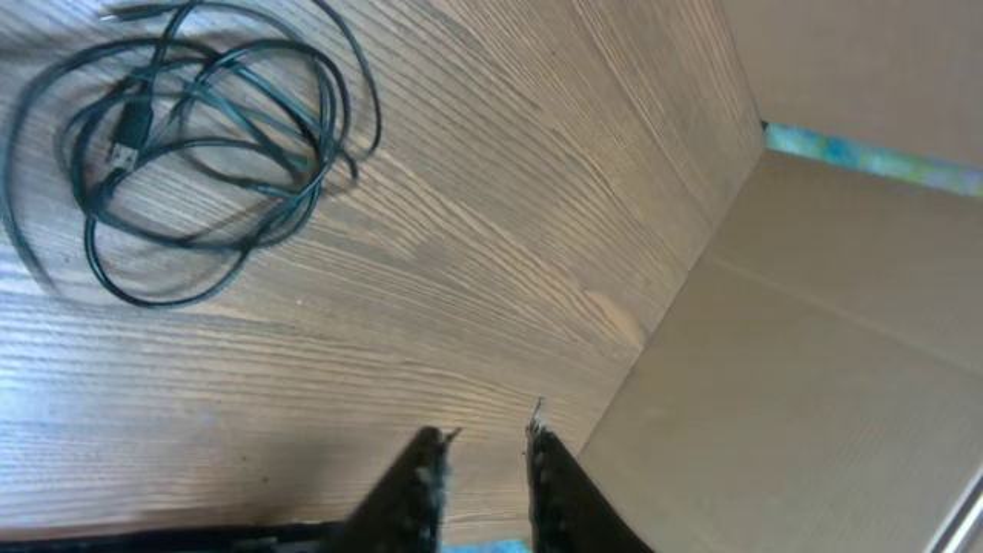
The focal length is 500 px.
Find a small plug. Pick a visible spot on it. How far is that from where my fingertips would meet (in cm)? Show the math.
Where the fingertips would meet: at (488, 454), depth ≈ 9.5 cm
Small plug: at (131, 132), depth ≈ 29.1 cm
Ahead = object depth − fingertip depth = 29.1 − 9.5 = 19.6 cm
Right of the fingertips ≈ -21.2 cm
Down from the fingertips ≈ -11.9 cm
Total distance = √(ahead² + right² + down²) = √(19.6² + (-21.2)² + (-11.9)²) = 31.2 cm
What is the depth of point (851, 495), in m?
0.643
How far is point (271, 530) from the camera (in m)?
0.484
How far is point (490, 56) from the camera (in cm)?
42.6
